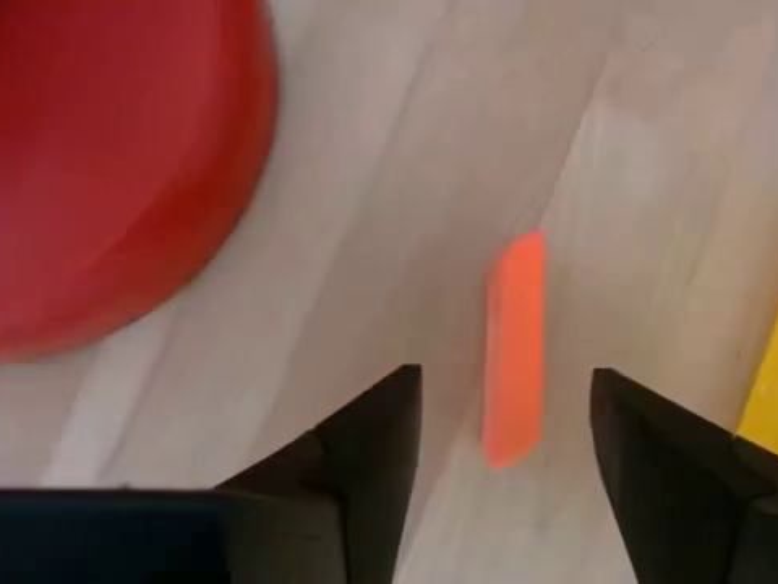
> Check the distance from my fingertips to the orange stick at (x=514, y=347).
Looks like 3.1 cm.
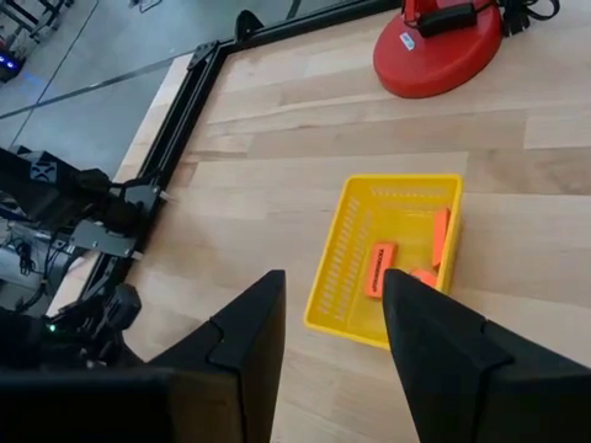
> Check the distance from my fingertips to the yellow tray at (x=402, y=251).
Looks like 29.9 cm.
